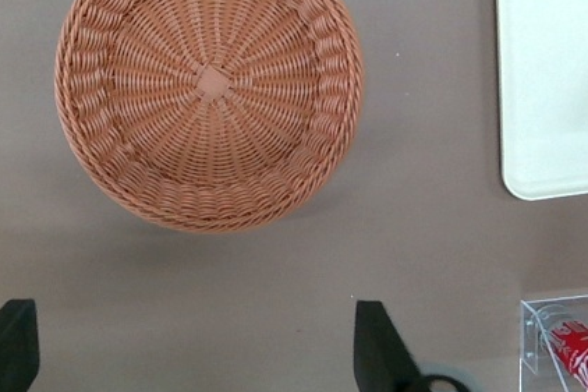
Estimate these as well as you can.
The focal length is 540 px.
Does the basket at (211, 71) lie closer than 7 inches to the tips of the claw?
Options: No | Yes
No
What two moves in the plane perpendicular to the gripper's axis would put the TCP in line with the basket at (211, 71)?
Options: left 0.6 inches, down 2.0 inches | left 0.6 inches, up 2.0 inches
left 0.6 inches, up 2.0 inches
